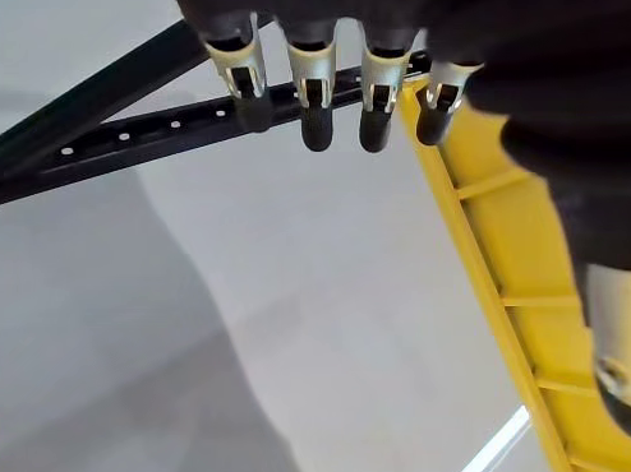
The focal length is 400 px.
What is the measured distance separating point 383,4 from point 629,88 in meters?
0.04

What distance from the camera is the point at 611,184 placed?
6.9cm

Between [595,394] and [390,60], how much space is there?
230 mm

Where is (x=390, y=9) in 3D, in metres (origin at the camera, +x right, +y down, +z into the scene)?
(0.014, -0.041, 0.074)

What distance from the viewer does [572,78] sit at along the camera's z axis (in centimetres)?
5.9

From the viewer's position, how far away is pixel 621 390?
0.393ft

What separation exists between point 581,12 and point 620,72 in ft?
0.03

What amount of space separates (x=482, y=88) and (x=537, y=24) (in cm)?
1.7

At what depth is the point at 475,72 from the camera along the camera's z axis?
0.07 meters

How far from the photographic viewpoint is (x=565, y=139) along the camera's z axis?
0.231ft

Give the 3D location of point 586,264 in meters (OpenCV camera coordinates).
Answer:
(0.058, 0.006, 0.083)

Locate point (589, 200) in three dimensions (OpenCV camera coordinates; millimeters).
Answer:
(52, -7, 73)

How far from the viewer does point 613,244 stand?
0.07m

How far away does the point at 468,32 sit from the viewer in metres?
0.07

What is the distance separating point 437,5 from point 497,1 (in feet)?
0.04

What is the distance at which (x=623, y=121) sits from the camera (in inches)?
2.41

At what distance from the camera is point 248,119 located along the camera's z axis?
170 millimetres
